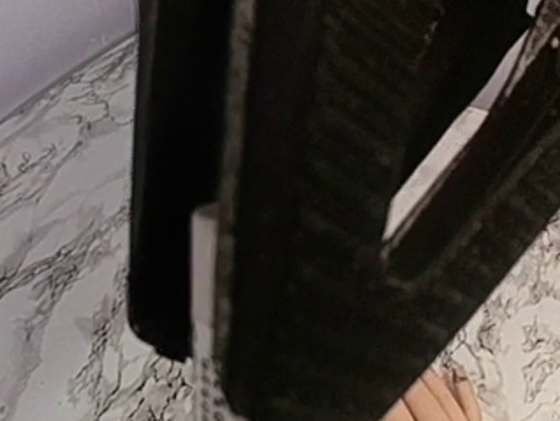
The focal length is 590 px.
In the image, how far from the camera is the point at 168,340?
0.202 feet

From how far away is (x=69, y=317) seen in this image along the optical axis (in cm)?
41.0

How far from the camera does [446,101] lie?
76 millimetres

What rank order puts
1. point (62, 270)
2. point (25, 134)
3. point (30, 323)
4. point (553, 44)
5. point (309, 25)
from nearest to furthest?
point (309, 25) → point (553, 44) → point (30, 323) → point (62, 270) → point (25, 134)

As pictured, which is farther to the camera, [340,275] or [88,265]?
[88,265]

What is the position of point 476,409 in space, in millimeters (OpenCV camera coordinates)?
(120, 117, 331)

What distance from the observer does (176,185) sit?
57mm

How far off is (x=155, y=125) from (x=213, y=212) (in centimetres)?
1.0

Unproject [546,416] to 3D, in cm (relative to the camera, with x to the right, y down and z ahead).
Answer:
(17.5, 12.9, 34.4)

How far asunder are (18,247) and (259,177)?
47.4 centimetres

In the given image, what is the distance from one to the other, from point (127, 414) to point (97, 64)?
19.55 inches

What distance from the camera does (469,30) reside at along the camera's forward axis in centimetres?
7.7

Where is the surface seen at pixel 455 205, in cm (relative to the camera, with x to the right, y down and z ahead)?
(1.6, -0.1, 5.3)

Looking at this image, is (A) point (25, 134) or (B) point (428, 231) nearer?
(B) point (428, 231)

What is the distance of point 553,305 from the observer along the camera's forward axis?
0.414 m

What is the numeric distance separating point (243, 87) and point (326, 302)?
0.058ft

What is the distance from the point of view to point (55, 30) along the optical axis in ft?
2.247

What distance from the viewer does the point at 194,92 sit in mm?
55

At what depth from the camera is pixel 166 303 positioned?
0.199 ft

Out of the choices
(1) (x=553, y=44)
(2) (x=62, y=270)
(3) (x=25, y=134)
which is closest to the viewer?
(1) (x=553, y=44)

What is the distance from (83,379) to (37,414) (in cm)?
3.9

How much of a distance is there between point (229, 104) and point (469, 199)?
0.023 metres

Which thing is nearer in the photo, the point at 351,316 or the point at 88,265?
the point at 351,316
